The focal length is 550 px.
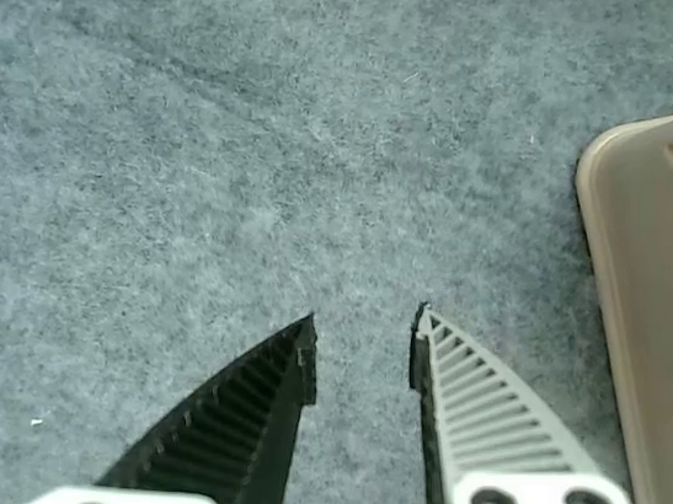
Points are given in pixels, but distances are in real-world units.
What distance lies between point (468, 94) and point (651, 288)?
0.259 feet

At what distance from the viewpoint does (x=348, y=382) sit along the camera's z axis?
17.9 centimetres

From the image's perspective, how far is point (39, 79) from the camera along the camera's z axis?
0.573 feet

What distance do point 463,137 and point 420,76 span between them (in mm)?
24

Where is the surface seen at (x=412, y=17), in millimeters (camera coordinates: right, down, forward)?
(24, -74, 176)

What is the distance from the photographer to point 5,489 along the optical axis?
0.583ft

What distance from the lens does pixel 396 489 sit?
0.180 meters

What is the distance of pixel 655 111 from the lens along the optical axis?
0.583ft

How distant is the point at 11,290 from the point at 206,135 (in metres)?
0.078

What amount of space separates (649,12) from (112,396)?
0.210 m

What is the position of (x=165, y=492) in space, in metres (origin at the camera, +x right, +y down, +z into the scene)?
(-0.024, 0.034, 0.078)

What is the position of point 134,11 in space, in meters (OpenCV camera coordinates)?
(-0.063, -0.075, 0.175)

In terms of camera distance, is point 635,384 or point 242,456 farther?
point 635,384

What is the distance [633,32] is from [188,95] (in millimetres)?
143

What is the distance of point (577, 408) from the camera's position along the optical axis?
180 mm

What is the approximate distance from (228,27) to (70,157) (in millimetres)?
64

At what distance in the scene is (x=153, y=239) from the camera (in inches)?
6.97

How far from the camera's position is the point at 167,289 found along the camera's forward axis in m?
0.178

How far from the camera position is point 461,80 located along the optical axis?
17.6 centimetres

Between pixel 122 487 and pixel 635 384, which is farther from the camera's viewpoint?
pixel 635 384
